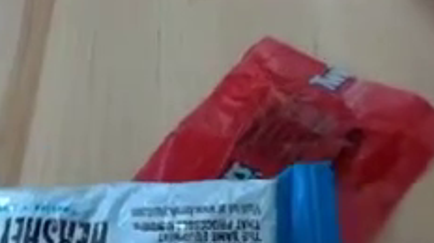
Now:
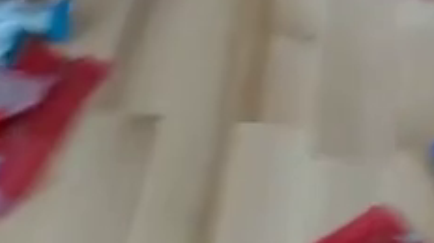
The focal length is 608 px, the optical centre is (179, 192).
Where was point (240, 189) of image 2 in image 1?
[71, 75]
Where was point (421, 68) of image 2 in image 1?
out of view
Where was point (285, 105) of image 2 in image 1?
out of view
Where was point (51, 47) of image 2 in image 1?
out of view
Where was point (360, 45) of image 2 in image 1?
out of view
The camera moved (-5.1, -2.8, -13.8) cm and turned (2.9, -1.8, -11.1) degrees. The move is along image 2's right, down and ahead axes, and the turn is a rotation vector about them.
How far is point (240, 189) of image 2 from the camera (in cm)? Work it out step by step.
Match in image 1: (71, 75)
Lens distortion: small
Corrected for the turn = (71, 75) rotated by (-2.9, 1.8, 11.1) degrees = (113, 90)
Disparity in x = 113 − 240 = -127 px
Pixels from centre = 113 − 179 = -66 px
Depth = (focal length × move right − pixels from centre × move ahead) / disparity = (608 × (-5.1) − (-66) × (-13.8)) / (-127) = (-3100.8 − 910.8) / (-127) = -4011.6 / (-127) = 31.6 cm
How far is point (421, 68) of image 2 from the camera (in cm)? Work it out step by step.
Match in image 1: out of view, so can't triangulate
Estimated depth ≈ 35.3 cm
